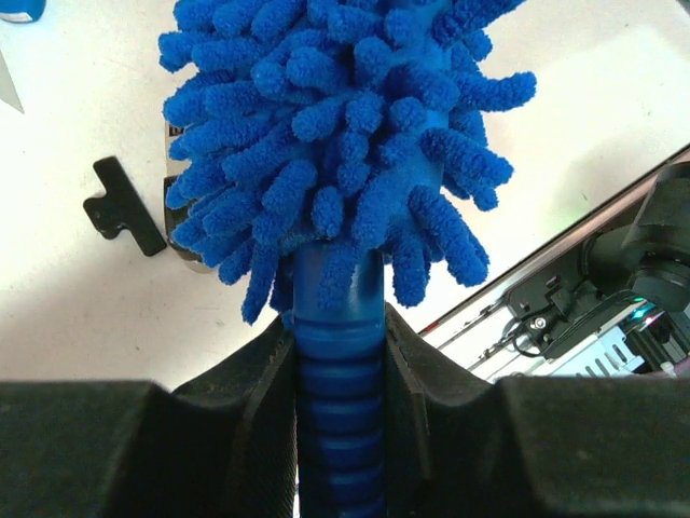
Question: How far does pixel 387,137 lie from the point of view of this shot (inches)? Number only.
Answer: 4.1

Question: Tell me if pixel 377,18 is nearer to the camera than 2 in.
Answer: No

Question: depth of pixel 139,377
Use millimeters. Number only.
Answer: 362

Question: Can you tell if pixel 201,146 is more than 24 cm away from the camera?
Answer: No

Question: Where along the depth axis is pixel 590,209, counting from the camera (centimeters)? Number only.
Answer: 39.6

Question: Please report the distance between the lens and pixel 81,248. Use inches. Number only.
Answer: 14.8

